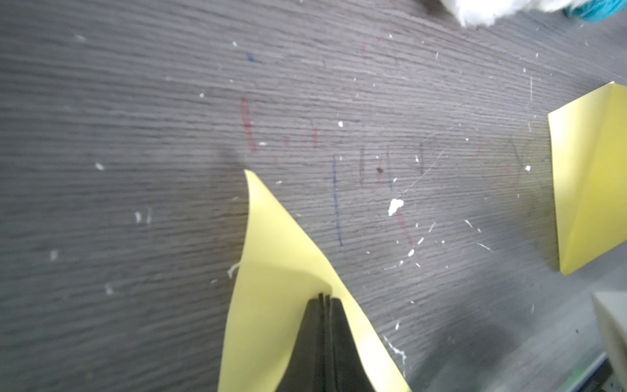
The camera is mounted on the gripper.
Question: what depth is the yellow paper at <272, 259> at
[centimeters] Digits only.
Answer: 8.6

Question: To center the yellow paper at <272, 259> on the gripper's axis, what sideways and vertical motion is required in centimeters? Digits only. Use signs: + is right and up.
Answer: -1.8, +2.7

